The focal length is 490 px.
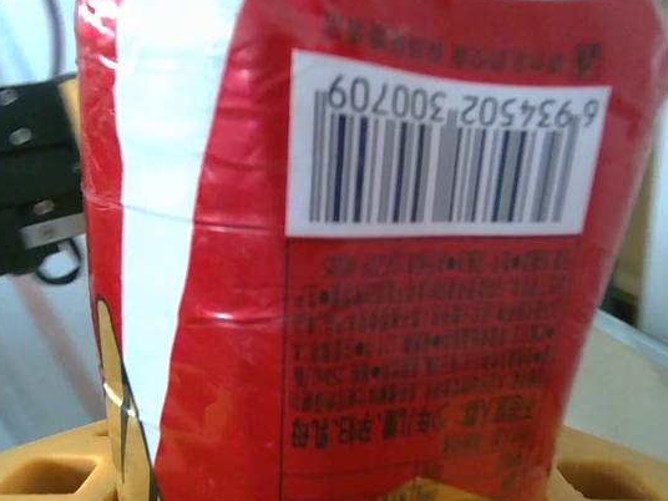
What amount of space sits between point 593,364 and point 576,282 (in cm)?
74.3

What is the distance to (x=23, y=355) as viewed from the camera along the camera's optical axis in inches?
27.41

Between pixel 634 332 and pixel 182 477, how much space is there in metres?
0.838

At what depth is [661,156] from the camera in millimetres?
683

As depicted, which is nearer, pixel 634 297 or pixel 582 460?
pixel 582 460

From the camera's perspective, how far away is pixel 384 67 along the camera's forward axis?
48 millimetres

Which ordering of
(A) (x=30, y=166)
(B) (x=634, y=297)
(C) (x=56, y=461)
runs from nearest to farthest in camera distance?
1. (C) (x=56, y=461)
2. (A) (x=30, y=166)
3. (B) (x=634, y=297)

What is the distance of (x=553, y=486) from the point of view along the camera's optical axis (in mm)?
65

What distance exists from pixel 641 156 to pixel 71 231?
0.203m

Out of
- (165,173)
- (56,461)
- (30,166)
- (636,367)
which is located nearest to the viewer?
(165,173)

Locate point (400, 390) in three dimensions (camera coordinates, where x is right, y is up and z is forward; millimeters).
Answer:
(7, -16, 54)

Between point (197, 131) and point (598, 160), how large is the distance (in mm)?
43

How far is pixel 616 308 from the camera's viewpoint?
2.781 feet

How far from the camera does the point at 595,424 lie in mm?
615

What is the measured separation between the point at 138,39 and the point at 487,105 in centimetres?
3.5

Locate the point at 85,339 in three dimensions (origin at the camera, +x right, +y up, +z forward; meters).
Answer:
(-0.374, -0.134, 0.724)

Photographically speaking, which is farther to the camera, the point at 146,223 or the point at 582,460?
the point at 582,460

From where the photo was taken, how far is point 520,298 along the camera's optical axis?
0.056 meters

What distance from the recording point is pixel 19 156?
18.2 cm

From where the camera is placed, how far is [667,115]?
2.157 ft

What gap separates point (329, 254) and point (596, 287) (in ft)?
0.110

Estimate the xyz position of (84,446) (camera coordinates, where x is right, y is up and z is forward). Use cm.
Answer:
(-3.8, -3.0, 7.3)

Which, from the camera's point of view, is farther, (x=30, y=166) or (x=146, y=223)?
(x=30, y=166)
